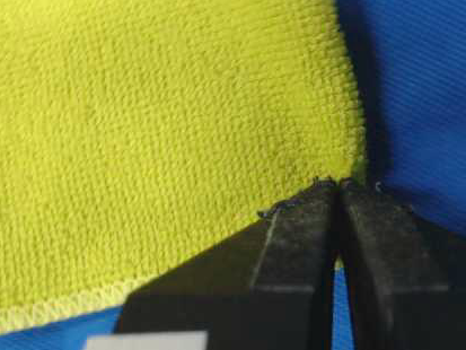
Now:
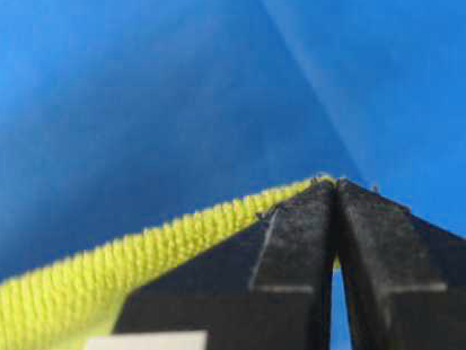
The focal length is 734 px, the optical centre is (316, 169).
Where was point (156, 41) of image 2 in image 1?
out of view
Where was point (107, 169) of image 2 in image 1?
out of view
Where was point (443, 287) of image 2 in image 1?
on the gripper
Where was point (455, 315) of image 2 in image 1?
on the gripper
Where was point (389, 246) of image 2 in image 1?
on the gripper
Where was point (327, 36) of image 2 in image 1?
out of view
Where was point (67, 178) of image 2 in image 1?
out of view
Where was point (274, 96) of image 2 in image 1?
out of view
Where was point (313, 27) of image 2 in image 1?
out of view
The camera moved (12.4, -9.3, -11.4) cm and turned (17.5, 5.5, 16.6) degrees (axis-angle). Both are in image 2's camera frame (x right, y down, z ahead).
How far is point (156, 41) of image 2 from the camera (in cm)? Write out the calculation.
In image 1: out of view, so can't triangulate
Estimated depth ≈ 34.5 cm
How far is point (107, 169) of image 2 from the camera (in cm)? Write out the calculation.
In image 1: out of view, so can't triangulate
Estimated depth ≈ 32.8 cm
